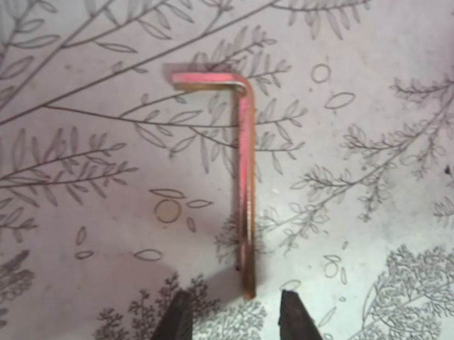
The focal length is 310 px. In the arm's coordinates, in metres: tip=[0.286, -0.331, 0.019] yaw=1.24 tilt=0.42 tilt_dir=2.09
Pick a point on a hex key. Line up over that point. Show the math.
Hex key: at (187, 80)
Spot straight below the gripper: (226, 288)
Gap right in the image ≈ -0.012 m
Gap up in the image ≈ 0.065 m
Image right, in the arm's axes = (cos(yaw), sin(yaw)) = (cos(1.24), sin(1.24)) = (0.325, 0.946)
Image up, in the arm's axes = (-sin(yaw), cos(yaw)) = (-0.946, 0.325)
Move = gap right × image right + gap up × image up = -0.012 × (0.325, 0.946) + 0.065 × (-0.946, 0.325) = (-0.065, 0.010) m
New position = tip + move = (0.286, -0.331) + (-0.065, 0.010) = (0.221, -0.321) m
Length of the move = √((-0.065)² + 0.010²) = 0.066 m
Lined up before the move (within 0.02 m)? 0.066 ≥ 0.02, so no
